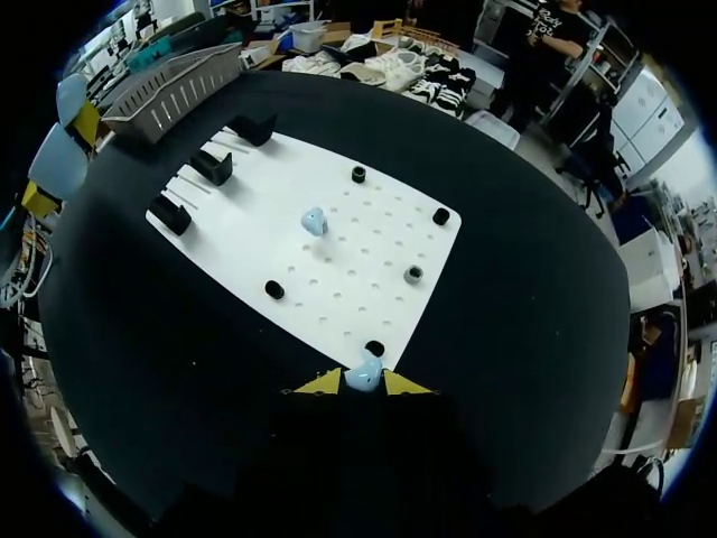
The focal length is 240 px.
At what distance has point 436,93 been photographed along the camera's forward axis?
1.872 ft

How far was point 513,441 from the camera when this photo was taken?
149 mm

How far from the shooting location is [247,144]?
20.5 cm

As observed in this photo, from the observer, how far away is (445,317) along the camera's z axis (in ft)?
0.58

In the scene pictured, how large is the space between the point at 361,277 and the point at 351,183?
0.09 metres

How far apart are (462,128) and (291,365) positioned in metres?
0.34

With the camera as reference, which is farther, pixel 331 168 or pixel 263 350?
pixel 331 168

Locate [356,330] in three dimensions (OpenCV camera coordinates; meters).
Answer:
(-0.005, 0.034, 0.162)

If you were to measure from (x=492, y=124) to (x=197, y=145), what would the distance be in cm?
150.6

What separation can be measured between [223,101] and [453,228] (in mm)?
395

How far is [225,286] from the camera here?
0.16 metres

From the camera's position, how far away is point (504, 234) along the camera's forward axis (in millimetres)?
207

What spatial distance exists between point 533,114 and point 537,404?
194.5cm

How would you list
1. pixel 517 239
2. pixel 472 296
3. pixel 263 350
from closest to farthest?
1. pixel 263 350
2. pixel 472 296
3. pixel 517 239

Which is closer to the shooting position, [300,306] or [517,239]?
[300,306]

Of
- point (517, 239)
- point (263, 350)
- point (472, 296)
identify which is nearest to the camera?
point (263, 350)

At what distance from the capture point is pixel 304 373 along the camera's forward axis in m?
0.16

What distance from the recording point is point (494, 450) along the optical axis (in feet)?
0.48

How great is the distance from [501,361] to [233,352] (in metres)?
0.22

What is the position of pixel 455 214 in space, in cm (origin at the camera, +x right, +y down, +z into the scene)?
(8.4, -6.1, 19.8)

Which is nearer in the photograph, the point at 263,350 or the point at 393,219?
the point at 263,350

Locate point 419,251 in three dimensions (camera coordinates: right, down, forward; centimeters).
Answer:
(4.5, -2.4, 18.4)

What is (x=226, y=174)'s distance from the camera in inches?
6.94
